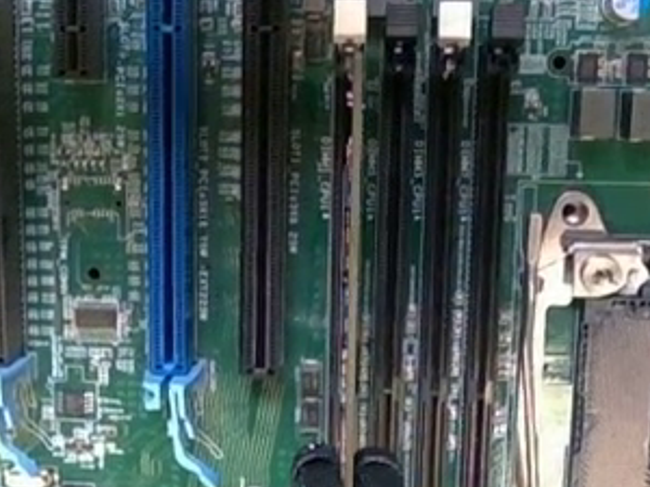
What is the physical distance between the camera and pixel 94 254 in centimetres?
19.4

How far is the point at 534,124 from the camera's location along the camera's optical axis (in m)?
0.19

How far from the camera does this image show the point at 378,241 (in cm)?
18.9

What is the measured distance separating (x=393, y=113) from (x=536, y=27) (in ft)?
0.12

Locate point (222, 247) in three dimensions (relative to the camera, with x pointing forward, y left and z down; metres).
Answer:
(0.193, 0.024, 0.001)

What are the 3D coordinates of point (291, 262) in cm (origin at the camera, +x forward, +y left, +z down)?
(19.3, 0.8, 0.4)

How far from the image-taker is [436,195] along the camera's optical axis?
0.613 ft

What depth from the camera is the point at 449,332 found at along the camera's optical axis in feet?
0.63

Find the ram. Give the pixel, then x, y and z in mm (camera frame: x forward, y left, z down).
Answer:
(352, 239), at (189, -6, -1)

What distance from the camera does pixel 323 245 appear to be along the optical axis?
19.2cm

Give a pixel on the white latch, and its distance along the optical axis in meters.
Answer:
(352, 22), 0.167 meters

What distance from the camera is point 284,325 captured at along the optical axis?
19.5 centimetres

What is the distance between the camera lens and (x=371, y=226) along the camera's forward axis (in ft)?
0.62

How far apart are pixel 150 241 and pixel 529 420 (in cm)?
9.1

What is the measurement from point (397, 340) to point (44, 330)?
0.269 ft

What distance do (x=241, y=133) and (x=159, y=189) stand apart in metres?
0.02
